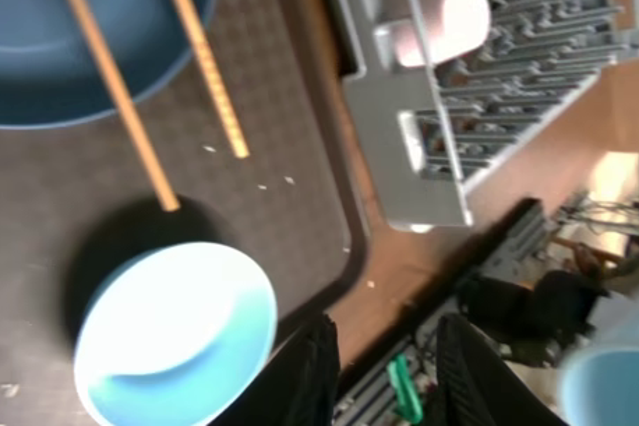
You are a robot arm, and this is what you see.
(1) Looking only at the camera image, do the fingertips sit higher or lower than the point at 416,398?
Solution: Higher
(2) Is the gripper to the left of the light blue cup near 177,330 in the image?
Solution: No
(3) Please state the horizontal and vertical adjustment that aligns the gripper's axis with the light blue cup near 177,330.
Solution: Left 143 millimetres / down 165 millimetres
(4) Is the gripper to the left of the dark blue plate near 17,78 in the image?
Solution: No
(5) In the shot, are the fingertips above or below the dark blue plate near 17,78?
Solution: Below
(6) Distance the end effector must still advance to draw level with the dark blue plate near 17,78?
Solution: 171 millimetres
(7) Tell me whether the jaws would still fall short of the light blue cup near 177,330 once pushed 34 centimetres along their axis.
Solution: No
